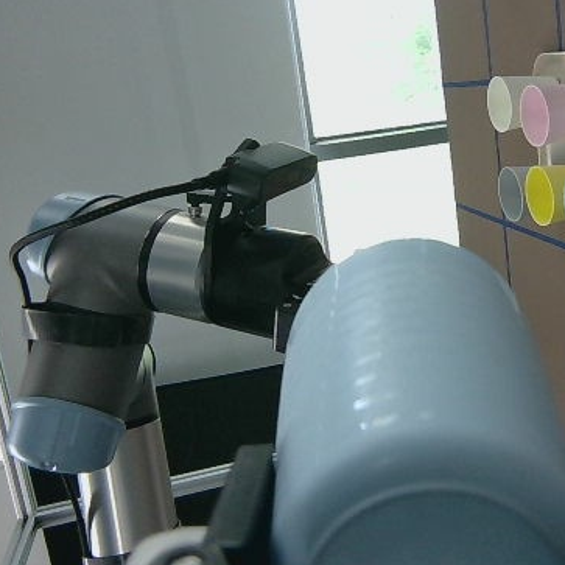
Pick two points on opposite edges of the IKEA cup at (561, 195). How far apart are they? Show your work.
Physical span ≈ 6.8 cm
Edges: (561, 165), (561, 220)
Apparent span = 220 - 165 = 55 px
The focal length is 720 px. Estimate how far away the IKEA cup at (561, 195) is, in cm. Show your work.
Depth = focal length * physical span / apparent span = 720 * 6.8 / 55 = 89.0 cm
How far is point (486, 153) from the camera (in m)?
1.274
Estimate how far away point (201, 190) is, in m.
0.488
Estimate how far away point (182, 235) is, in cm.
46.6
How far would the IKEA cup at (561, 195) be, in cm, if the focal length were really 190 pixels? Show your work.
Depth = focal length * physical span / apparent span = 190 * 6.8 / 55 = 23.5 cm
